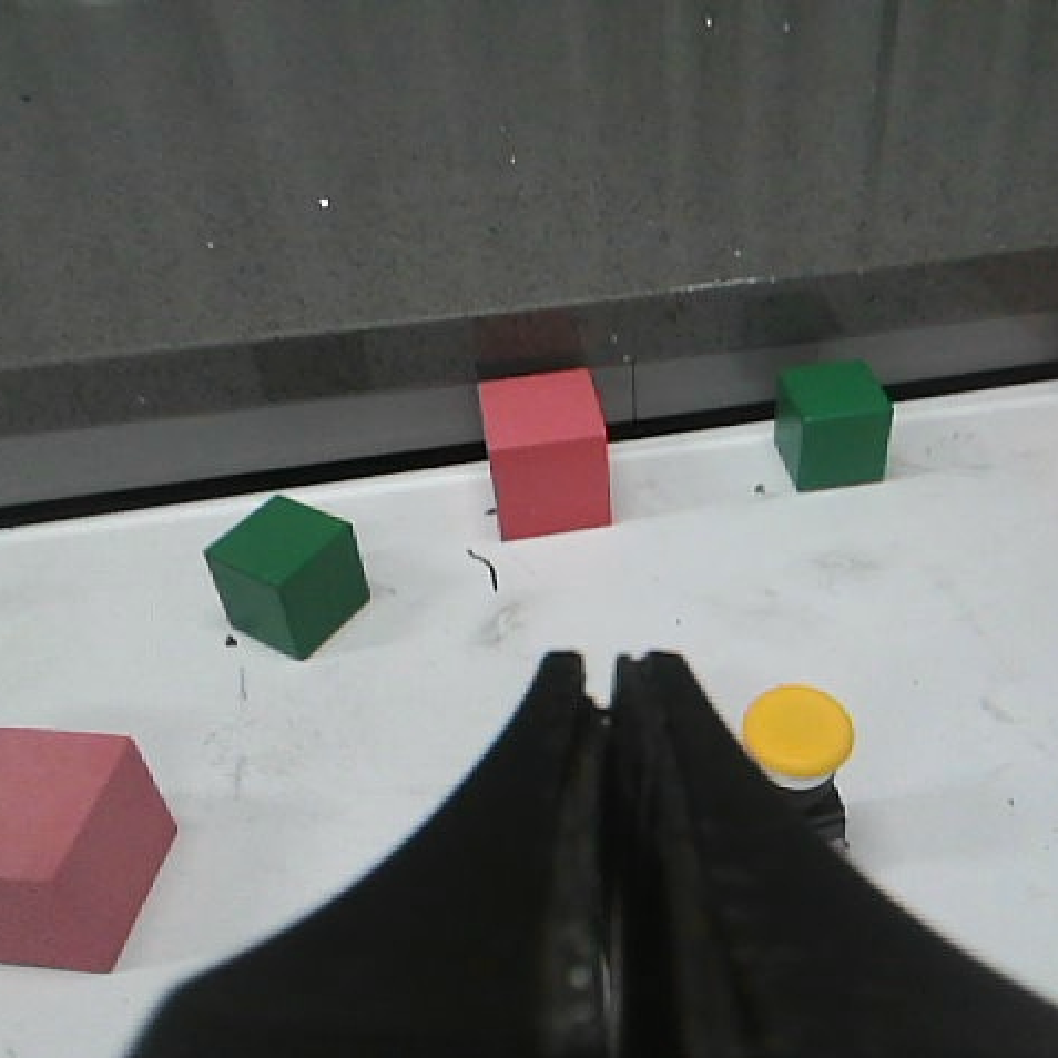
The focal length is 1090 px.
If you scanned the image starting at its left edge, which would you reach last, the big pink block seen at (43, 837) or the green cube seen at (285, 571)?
the green cube
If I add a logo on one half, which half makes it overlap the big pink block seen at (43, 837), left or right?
left
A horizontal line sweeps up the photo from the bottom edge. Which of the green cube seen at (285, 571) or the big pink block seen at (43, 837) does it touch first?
the big pink block
